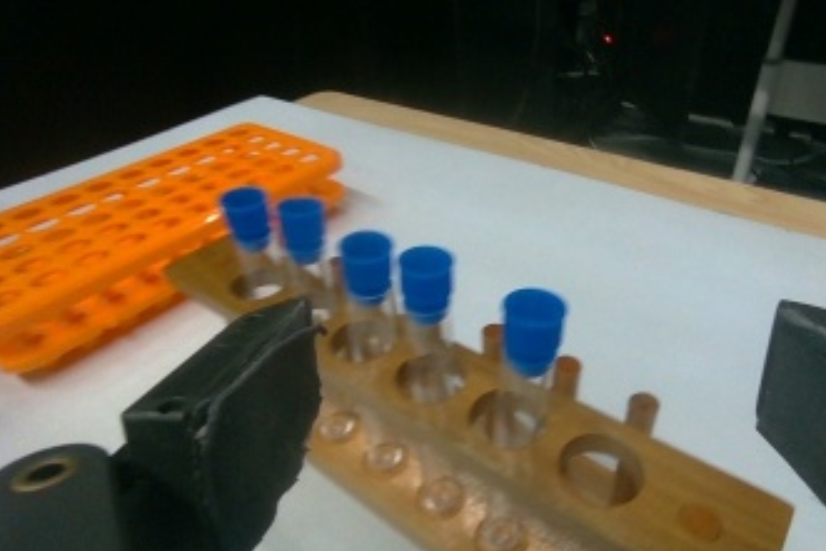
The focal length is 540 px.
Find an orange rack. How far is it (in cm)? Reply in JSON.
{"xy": [63, 258], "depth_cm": 30.5}
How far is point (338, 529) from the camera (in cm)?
22.4
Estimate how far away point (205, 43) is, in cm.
123.0
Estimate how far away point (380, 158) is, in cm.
50.7
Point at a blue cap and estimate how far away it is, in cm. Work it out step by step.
Position in the image: (532, 305)
Endpoints: (535, 290), (535, 375)
Apparent span = 375 − 290 = 85 px
Actual span ≈ 2.2 cm
Distance = focal length × actual span / apparent span = 540 × 2.2 / 85 = 14.0 cm
